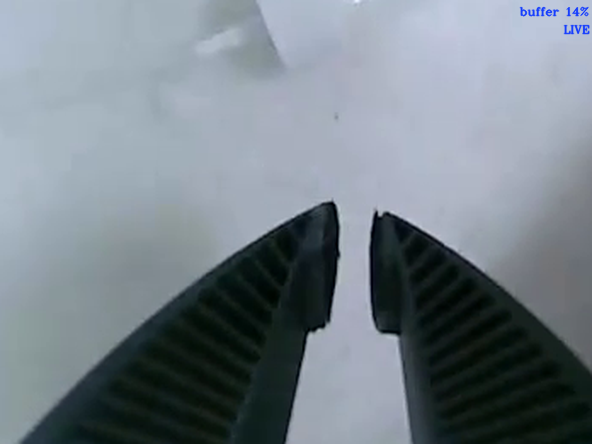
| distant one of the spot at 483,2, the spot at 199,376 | The spot at 483,2. |
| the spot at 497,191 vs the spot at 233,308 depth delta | 3.1 in. |
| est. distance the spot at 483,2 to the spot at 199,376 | 5.2 in. |
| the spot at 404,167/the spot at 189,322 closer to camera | The spot at 189,322. |
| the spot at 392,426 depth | 7.4 in. |
